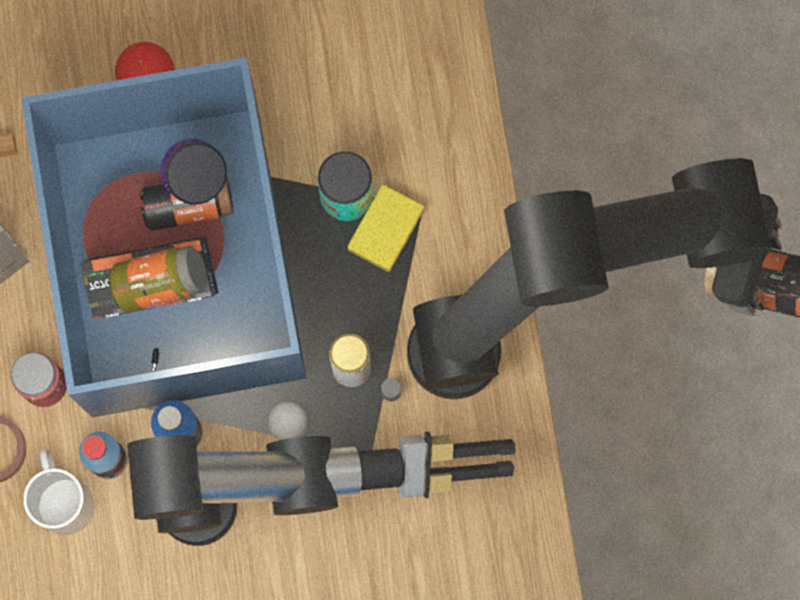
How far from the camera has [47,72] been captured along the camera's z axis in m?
3.089

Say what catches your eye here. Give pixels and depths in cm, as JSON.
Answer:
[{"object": "bottle", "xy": [103, 455], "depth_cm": 284.7}, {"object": "can", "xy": [193, 171], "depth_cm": 288.6}]

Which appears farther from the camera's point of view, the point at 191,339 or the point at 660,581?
the point at 660,581

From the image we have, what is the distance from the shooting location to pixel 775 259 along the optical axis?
110.14 inches

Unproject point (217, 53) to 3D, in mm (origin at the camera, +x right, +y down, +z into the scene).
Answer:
(-259, -350, 3094)

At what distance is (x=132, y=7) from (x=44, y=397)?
23.10 inches

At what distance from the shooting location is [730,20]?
3.883 meters

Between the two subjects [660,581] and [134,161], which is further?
[660,581]

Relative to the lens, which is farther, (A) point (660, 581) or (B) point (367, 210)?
(A) point (660, 581)

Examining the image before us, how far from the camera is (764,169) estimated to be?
150.86 inches

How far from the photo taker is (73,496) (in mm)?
2973

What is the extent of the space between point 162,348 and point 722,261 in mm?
843

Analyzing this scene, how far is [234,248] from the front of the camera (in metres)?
3.037

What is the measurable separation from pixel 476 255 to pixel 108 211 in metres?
0.513

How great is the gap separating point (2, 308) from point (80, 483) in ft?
0.978

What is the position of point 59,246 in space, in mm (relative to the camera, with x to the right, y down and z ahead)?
(-454, -71, 2899)

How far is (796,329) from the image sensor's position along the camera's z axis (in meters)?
3.779

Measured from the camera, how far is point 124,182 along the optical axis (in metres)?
2.987
